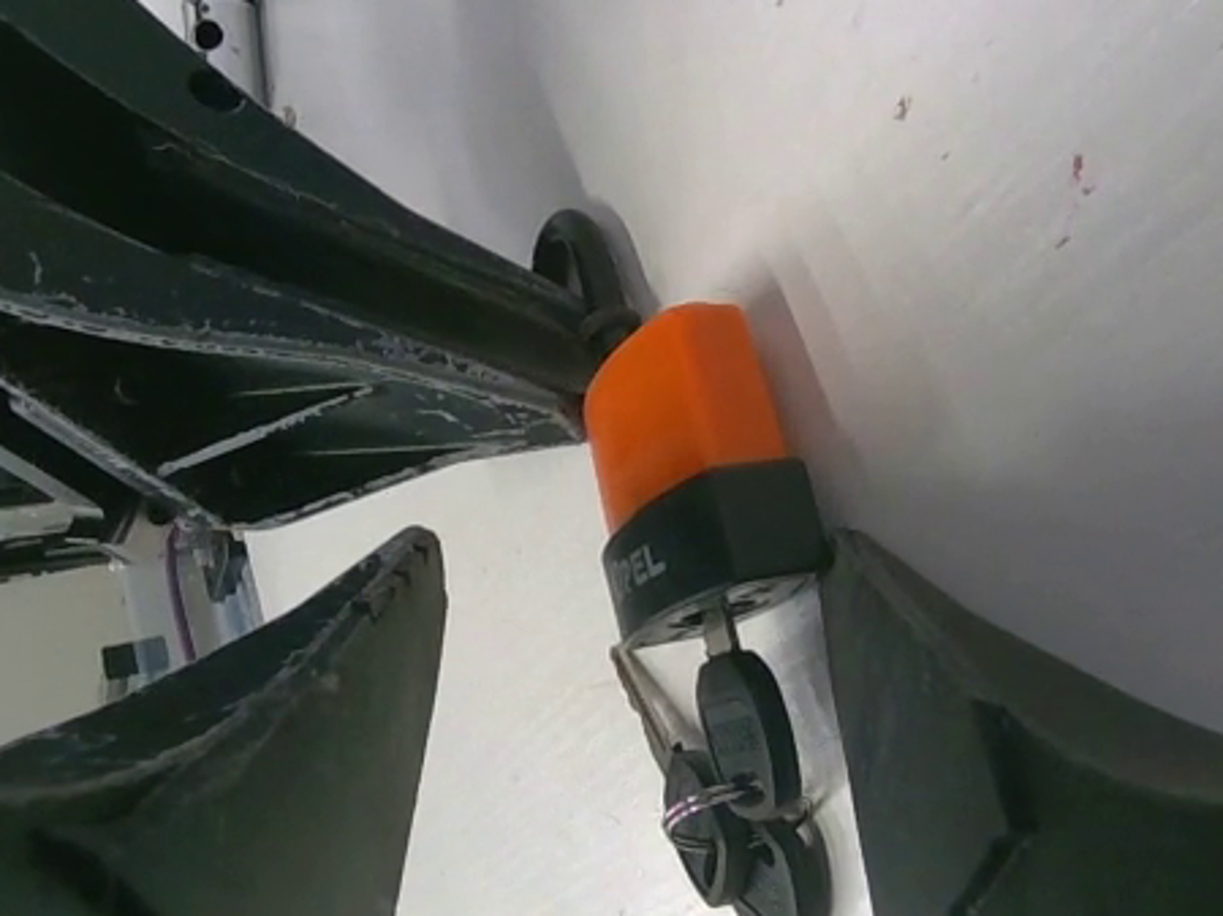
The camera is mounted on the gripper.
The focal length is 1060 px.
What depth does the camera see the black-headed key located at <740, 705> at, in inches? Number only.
5.9
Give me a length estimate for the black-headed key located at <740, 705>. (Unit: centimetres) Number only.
2.4
